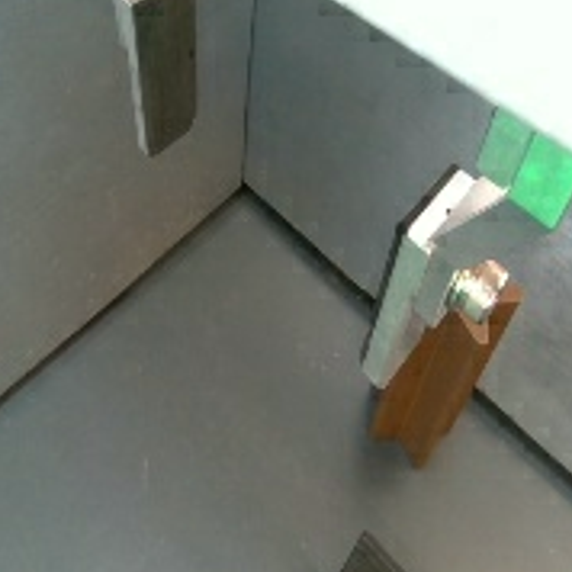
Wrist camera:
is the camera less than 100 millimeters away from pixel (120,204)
No
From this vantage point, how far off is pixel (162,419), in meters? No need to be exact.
0.31 meters
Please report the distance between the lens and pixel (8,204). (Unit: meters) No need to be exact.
0.30 meters
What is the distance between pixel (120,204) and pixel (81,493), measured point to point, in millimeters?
152 millimeters
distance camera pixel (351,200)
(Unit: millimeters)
375 millimeters
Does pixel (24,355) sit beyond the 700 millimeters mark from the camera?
No
